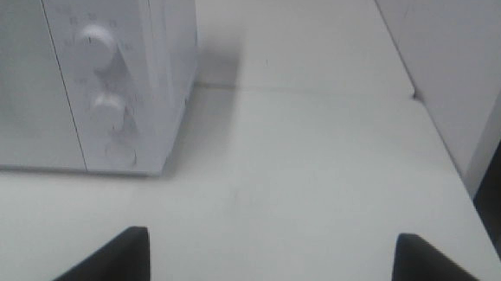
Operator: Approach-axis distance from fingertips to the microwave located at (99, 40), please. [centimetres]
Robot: 32.9 centimetres
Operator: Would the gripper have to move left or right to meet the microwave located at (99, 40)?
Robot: left
